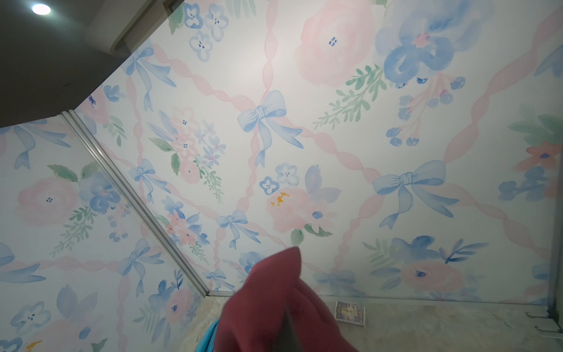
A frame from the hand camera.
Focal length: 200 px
<question>Calculate the distance from the small printed card box at (350, 314) to the spot at (468, 339). [cm] No need to be exact. Tell me briefly.</question>
<answer>Somewhere around 27 cm.</answer>
<question>Where along the depth axis is the spot at (105, 124), counting from the camera? [cm] No need to be exact. Tell me briefly.</question>
<answer>Approximately 71 cm.</answer>
<question>How far away from the viewer does the small printed card box at (350, 314) sit? [cm] No need to be exact. Answer in a sentence.</question>
<answer>I'd say 62 cm.</answer>
<question>The spot at (310, 43) and the spot at (244, 185): which is further from the camera? Tell me briefly.</question>
<answer>the spot at (244, 185)</answer>
<question>How far back from the lens is the spot at (184, 168)? [cm] No need to be exact. Answer in a sentence.</question>
<answer>The spot at (184, 168) sits about 70 cm away.</answer>
<question>Of the spot at (272, 232) and the spot at (234, 71), which lies nearer to the camera? Tell me briefly.</question>
<answer>The spot at (234, 71), it seems.</answer>
<question>dist the spot at (310, 43) to the spot at (184, 168)? [cm] No need to be exact. Tell me briefly.</question>
<answer>Around 53 cm, point to point.</answer>
<question>How far does the spot at (468, 339) lie from the point of view of this shot? [cm] No need to be exact. Tell me briefly.</question>
<answer>48 cm or so.</answer>
